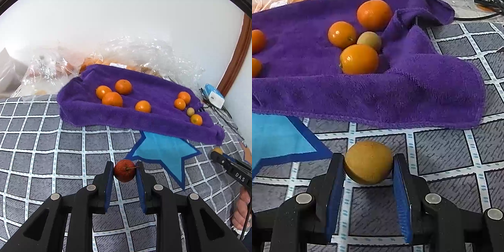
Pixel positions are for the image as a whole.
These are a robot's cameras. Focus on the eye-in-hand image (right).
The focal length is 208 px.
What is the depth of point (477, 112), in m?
0.132
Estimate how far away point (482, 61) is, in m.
0.179
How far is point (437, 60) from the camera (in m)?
0.133
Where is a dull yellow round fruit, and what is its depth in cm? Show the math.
Position in the image: (368, 162)
Edge pixels: (344, 162), (392, 162)
Apparent size = 392 - 344 = 48 px
Physical size ≈ 2.6 cm
Depth = focal length · physical size / apparent size = 208 · 2.6 / 48 = 11.3 cm
